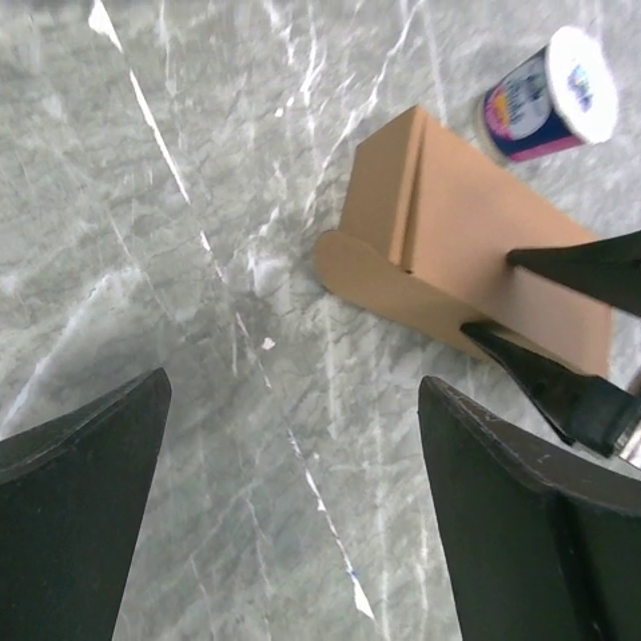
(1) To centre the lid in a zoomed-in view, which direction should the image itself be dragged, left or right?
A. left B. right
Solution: A. left
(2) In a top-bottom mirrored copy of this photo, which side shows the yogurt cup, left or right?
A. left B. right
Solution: B. right
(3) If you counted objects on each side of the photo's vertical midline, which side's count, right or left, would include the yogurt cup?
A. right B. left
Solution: A. right
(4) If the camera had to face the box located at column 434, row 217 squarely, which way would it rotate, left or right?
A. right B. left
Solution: A. right
